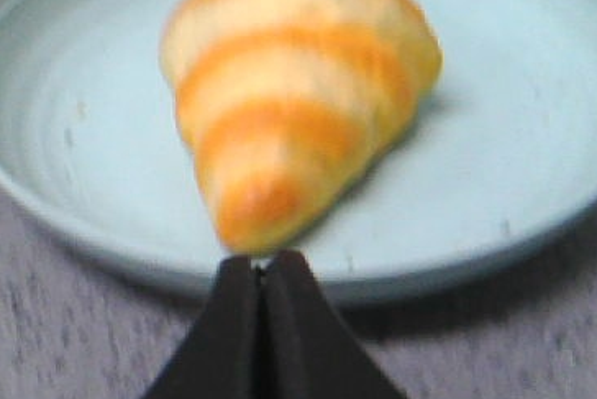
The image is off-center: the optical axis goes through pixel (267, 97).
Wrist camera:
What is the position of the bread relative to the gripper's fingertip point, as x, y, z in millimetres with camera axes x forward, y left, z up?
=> (93, -8, 42)
